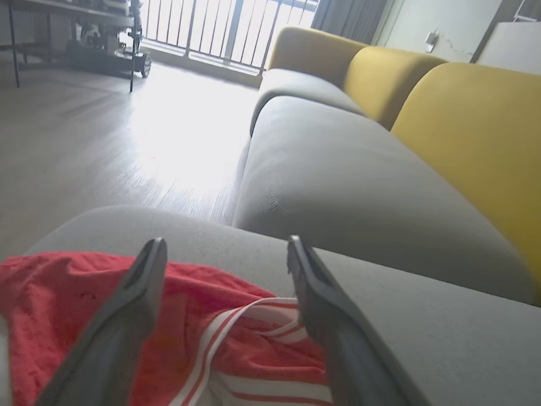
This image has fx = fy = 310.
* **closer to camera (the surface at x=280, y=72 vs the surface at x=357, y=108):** surface at x=357, y=108
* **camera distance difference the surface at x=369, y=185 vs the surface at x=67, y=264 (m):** 0.48
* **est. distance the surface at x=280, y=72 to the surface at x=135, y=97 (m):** 1.05
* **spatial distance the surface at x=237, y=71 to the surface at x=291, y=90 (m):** 2.17
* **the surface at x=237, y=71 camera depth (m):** 3.58
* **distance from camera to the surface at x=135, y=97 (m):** 2.07
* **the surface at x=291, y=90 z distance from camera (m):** 1.68
